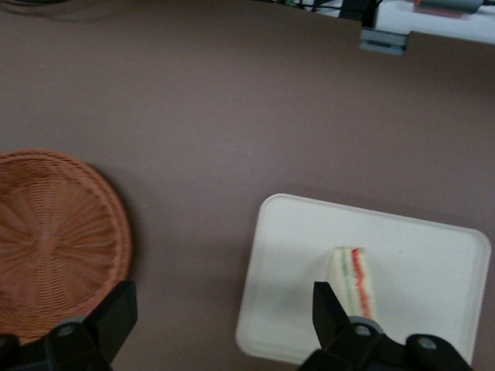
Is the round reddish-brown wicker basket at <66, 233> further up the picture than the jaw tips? yes
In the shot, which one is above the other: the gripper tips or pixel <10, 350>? the gripper tips
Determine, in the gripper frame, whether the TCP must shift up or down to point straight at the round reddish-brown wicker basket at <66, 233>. down
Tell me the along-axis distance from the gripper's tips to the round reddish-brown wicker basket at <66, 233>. 0.311 m
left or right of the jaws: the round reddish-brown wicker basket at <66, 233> left
